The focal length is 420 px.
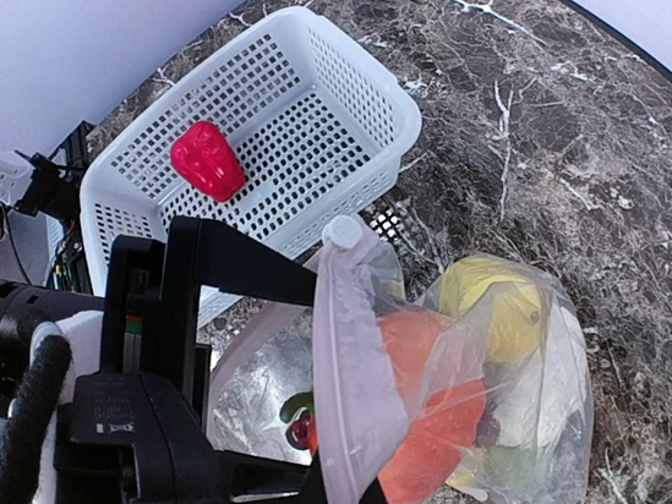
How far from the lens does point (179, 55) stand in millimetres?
644

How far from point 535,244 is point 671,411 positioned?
20.1 centimetres

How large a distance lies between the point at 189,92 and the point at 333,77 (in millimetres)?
169

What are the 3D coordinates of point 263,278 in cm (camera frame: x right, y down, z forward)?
(-2.2, 0.8, 12.6)

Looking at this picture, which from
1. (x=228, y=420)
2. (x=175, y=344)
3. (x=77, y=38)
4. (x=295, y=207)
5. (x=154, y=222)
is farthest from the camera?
(x=77, y=38)

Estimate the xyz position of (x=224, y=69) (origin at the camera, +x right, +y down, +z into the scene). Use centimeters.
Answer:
(-13.1, -21.3, 44.7)

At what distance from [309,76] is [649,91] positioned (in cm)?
40.5

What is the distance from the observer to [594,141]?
1.177ft

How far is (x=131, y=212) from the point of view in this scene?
1.594ft

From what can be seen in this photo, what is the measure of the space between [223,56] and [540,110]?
35.6 centimetres

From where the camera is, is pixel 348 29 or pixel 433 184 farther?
pixel 348 29

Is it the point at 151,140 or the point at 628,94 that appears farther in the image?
the point at 151,140

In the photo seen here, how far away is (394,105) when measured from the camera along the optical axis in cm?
33.1

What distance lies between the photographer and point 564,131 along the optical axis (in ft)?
1.23

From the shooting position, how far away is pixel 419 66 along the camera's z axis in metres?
0.46

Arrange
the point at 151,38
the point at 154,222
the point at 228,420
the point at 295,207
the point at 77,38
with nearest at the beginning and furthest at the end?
1. the point at 228,420
2. the point at 295,207
3. the point at 154,222
4. the point at 77,38
5. the point at 151,38

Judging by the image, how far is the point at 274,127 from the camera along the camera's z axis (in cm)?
49.4

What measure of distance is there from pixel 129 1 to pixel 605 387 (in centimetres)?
83.8

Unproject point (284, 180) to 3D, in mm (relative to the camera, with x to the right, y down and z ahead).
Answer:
(-57, -80, 461)

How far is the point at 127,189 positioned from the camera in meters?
0.49

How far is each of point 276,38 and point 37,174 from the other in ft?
1.25

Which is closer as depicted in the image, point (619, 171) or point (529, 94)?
point (619, 171)

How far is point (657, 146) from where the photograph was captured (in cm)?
33.2
